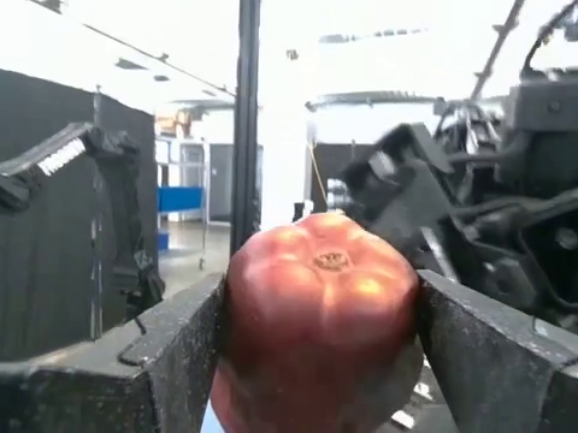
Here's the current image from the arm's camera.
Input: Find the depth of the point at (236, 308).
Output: I'd say 9.3 centimetres.
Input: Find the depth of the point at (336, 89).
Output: I'd say 485.5 centimetres.
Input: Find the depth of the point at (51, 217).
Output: I'd say 239.0 centimetres.
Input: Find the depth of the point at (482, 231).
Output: I'd say 18.9 centimetres.
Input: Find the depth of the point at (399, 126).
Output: I'd say 20.2 centimetres.
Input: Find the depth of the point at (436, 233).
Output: I'd say 18.8 centimetres.
